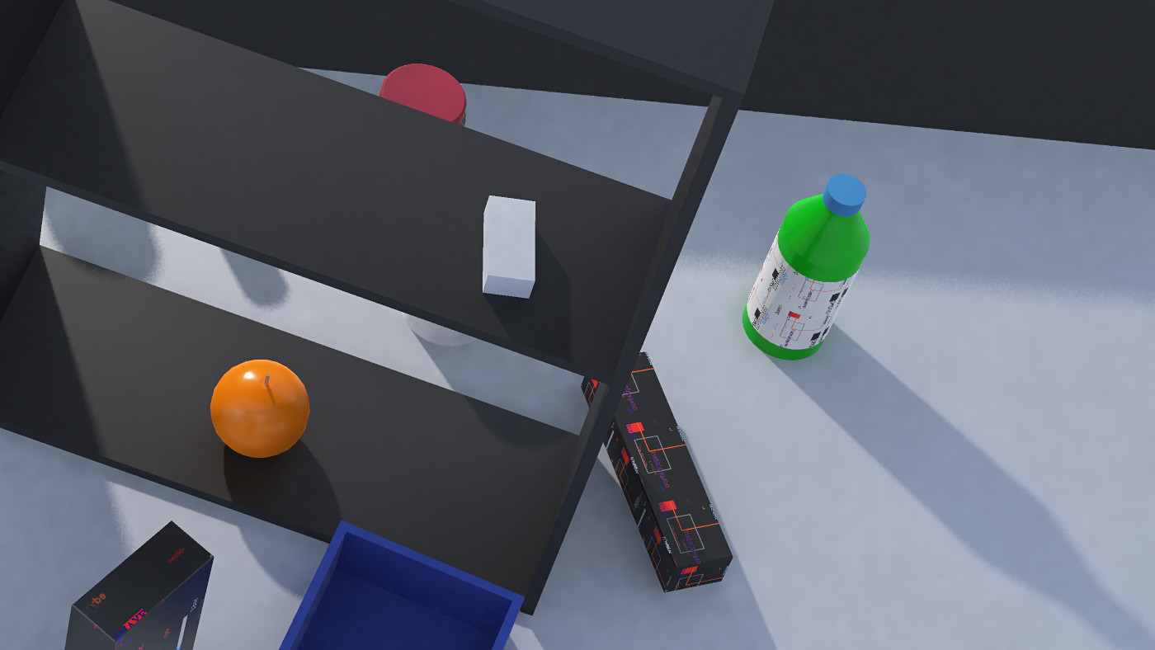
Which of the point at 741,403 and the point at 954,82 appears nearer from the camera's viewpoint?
the point at 741,403

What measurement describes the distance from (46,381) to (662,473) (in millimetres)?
451

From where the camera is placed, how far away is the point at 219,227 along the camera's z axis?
189.7cm

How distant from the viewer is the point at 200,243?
2257 mm

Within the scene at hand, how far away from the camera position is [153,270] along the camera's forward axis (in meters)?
2.233

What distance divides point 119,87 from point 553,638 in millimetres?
504

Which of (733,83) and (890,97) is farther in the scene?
(890,97)

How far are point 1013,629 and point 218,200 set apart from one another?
27.67 inches

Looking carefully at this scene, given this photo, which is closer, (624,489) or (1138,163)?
(624,489)

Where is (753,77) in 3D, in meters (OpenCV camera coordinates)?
(0.153, -0.214, 2.579)

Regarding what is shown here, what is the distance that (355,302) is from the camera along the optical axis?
2257 mm

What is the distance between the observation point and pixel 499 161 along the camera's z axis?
1.979 meters

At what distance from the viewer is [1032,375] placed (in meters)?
2.359

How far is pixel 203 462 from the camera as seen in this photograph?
2.133 metres

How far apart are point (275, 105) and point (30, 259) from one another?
12.72 inches

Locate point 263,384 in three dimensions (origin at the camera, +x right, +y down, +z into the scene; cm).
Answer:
(-22.2, 4.2, 210.4)

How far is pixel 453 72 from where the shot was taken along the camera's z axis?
2549 mm
